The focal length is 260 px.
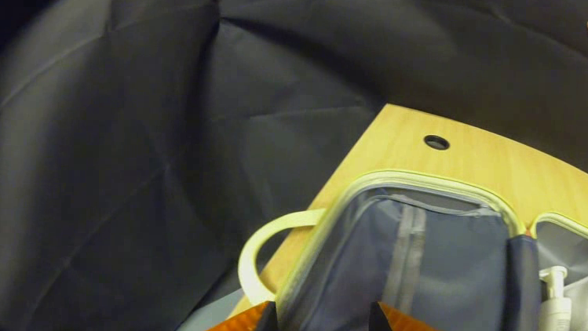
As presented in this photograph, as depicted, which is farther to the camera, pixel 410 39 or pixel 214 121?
pixel 214 121

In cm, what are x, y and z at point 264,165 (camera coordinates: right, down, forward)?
(-9.0, -0.3, 75.4)

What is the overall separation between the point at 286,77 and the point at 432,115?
398mm

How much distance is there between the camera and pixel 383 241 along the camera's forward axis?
9.94 inches

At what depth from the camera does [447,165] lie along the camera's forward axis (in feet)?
1.322

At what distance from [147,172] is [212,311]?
75.2 cm

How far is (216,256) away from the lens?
809 millimetres

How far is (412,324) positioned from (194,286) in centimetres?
87.0

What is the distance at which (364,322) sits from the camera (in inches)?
6.81

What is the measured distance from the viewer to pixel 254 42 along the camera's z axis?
59.6 centimetres

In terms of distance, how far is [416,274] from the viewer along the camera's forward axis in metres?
0.209

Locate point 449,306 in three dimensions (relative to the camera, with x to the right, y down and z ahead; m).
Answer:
(0.147, 0.147, 0.168)

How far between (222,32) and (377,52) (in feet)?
1.334

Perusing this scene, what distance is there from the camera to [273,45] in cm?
59.8

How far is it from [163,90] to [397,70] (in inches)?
21.30

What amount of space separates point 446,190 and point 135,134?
0.600 metres

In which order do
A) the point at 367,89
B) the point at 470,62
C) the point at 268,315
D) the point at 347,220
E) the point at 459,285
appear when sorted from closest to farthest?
the point at 268,315 < the point at 459,285 < the point at 347,220 < the point at 470,62 < the point at 367,89

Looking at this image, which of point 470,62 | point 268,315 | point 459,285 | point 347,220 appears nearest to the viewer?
point 268,315

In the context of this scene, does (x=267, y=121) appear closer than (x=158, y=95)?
No

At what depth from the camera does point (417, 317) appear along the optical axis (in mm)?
169

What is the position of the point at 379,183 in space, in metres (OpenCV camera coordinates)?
(0.103, 0.023, 0.291)

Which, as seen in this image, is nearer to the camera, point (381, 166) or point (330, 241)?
point (330, 241)

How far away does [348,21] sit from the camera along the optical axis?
476 mm
